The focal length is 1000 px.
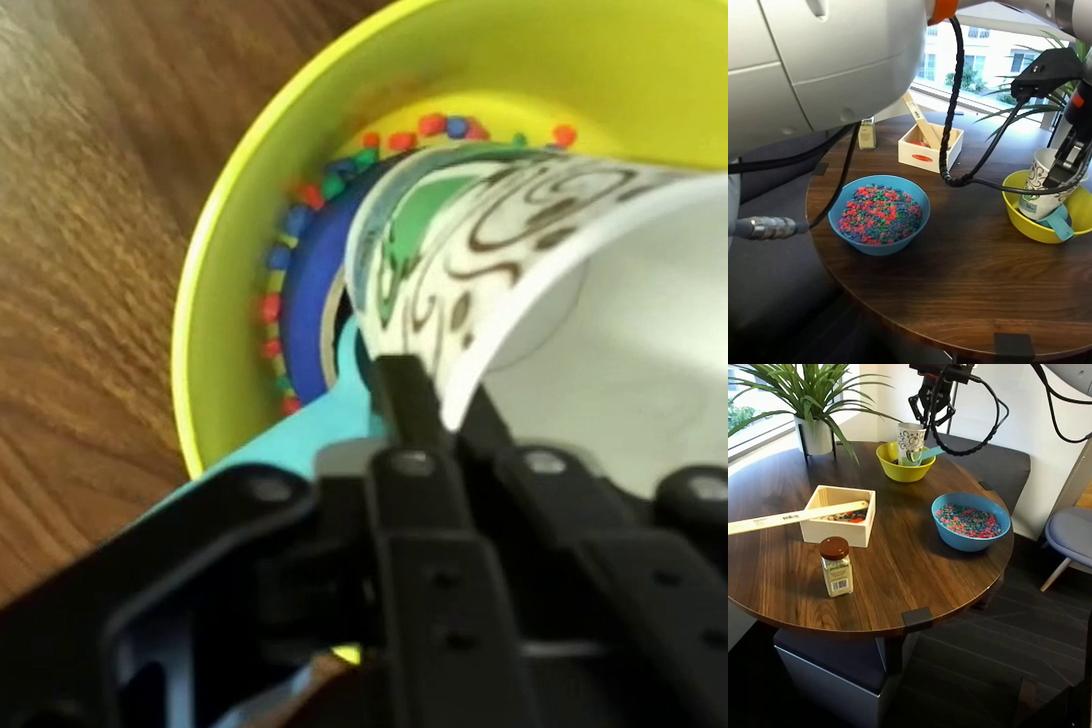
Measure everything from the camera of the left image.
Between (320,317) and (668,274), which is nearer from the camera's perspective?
(668,274)

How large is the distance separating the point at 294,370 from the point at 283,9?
0.320 feet

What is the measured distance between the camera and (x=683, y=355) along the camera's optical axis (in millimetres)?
213

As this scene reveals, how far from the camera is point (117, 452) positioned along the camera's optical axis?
290mm

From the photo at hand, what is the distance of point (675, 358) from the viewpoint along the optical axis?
0.21m

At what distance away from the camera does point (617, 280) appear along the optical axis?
0.22m

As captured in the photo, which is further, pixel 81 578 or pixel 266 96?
pixel 266 96

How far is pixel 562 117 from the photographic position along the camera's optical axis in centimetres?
29.1

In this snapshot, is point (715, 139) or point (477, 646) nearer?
point (477, 646)

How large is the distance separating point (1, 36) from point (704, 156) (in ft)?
0.64

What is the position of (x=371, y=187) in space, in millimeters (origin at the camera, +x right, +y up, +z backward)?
(2, 45, -256)

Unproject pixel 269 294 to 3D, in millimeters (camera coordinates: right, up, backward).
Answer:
(-25, 19, -263)

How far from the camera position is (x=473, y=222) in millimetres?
185

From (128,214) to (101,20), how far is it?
5.2 cm

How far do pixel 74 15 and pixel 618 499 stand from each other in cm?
19.9

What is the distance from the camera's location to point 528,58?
263 mm

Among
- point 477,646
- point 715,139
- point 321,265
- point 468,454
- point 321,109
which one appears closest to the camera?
point 477,646

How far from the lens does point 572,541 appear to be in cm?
11.0

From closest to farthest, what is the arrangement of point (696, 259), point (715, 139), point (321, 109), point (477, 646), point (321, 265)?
point (477, 646)
point (696, 259)
point (321, 109)
point (321, 265)
point (715, 139)

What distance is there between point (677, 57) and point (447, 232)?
0.11m

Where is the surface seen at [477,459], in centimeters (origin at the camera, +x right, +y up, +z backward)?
(1.5, -1.3, -14.2)

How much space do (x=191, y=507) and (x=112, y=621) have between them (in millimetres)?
22

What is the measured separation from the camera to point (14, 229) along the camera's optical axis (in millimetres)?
266
